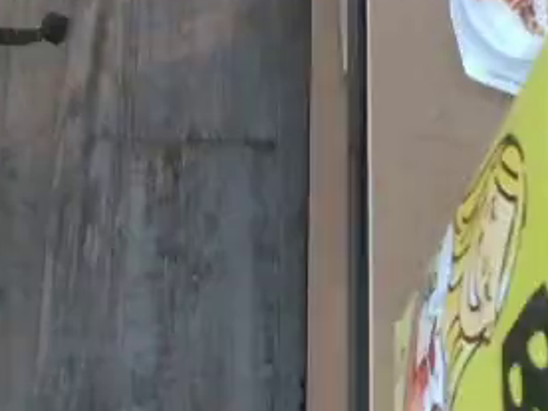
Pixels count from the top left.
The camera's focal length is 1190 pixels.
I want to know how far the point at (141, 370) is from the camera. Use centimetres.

Maybe 105.4 cm.

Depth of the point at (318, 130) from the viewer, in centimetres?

That's 107.1 cm.

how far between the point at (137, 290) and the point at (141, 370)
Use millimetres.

~74 mm

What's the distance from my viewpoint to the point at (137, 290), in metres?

The depth is 1.085 m.

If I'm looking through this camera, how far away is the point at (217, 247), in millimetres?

The point at (217, 247) sits about 1103 mm away.

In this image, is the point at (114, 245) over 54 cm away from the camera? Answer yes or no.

Yes

